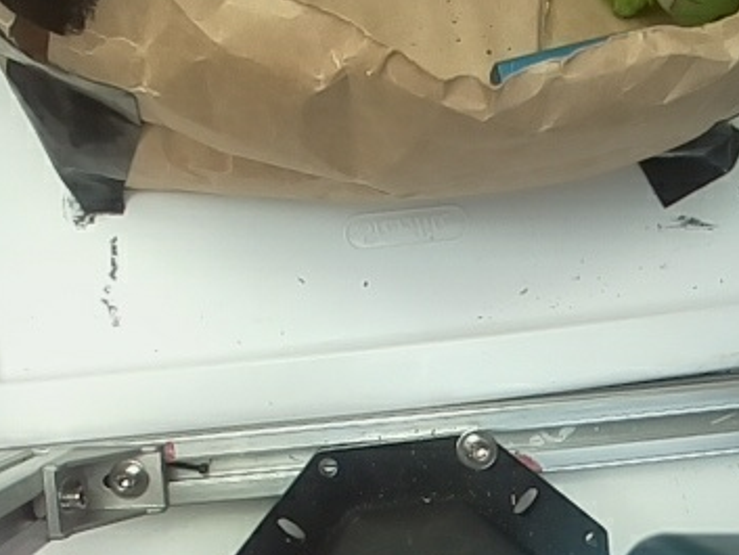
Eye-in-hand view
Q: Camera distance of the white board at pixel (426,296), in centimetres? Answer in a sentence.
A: The range from the camera to the white board at pixel (426,296) is 29.5 cm.
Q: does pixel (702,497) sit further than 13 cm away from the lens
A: Yep
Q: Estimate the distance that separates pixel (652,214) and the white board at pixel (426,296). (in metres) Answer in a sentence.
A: The vector from pixel (652,214) to the white board at pixel (426,296) has a length of 0.102 m.
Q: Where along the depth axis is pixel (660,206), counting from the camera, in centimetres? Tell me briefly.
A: The distance from the camera to pixel (660,206) is 30.2 cm.
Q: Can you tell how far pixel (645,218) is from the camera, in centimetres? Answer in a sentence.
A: In this image, the depth of pixel (645,218) is roughly 30.1 cm.
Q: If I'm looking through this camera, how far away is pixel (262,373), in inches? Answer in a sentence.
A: From where the picture was taken, pixel (262,373) is about 11.4 in away.
